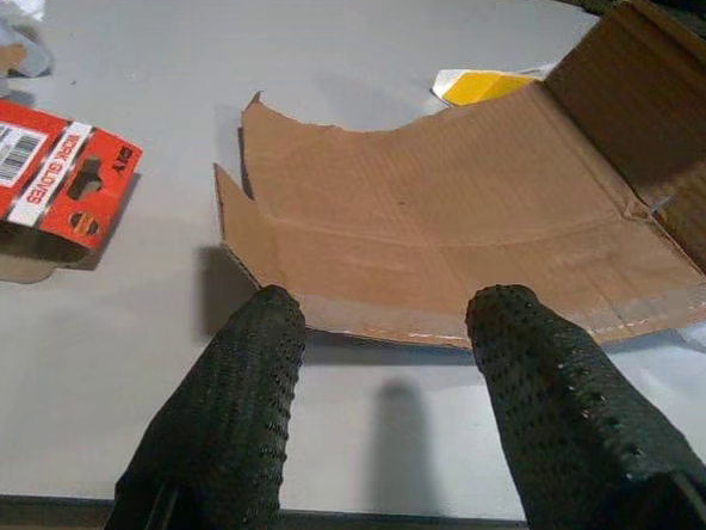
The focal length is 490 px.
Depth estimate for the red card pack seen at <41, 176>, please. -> 0.146 m
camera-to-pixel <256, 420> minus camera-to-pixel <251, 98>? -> -0.177 m
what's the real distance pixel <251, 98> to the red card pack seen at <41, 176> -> 0.119 m
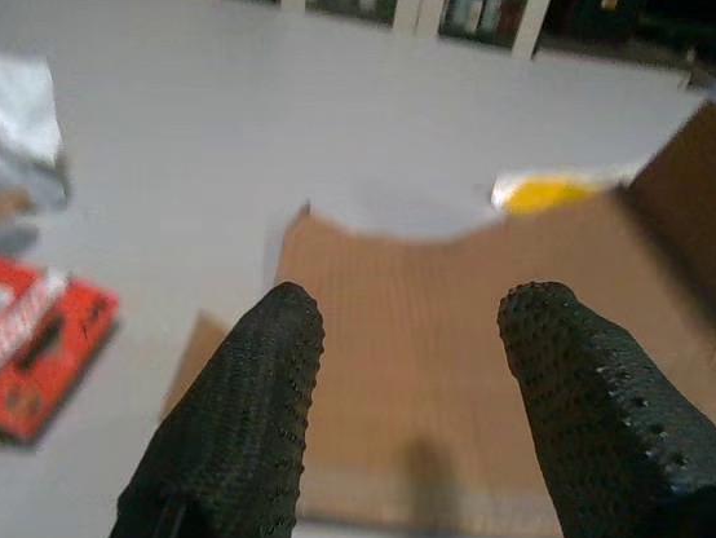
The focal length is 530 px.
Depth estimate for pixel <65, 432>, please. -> 0.144 m
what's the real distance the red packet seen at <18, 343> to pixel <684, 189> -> 0.230 m
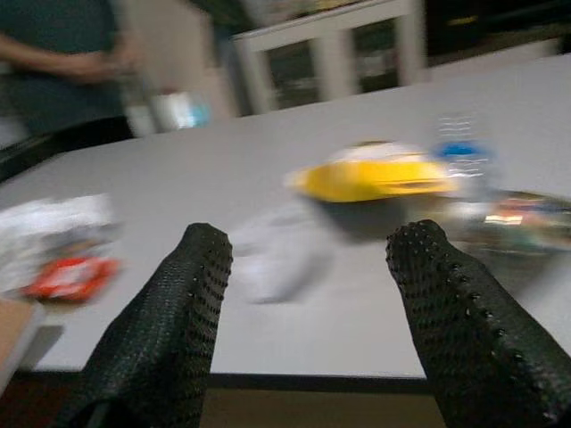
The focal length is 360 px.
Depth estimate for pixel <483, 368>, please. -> 0.061 m
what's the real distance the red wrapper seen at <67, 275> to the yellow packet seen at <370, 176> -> 0.290 m
